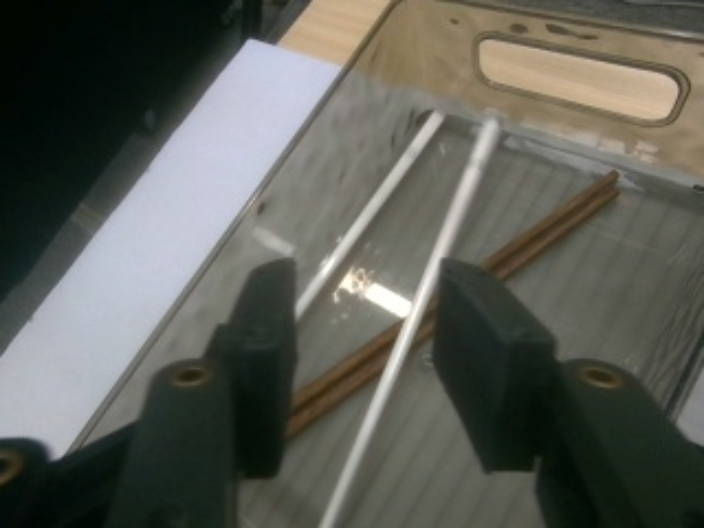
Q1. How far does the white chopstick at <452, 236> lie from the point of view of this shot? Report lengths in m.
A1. Depth: 0.240 meters.

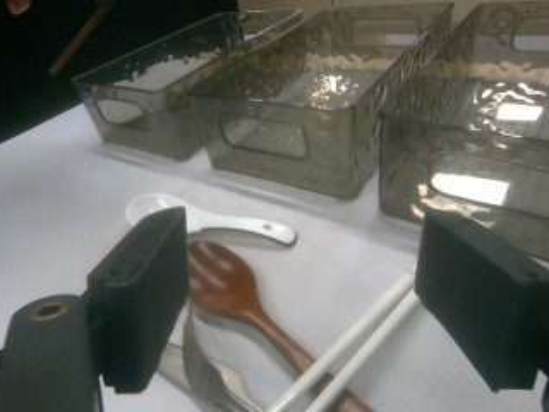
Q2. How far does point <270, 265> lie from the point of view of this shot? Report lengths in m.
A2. Depth: 0.252 meters.

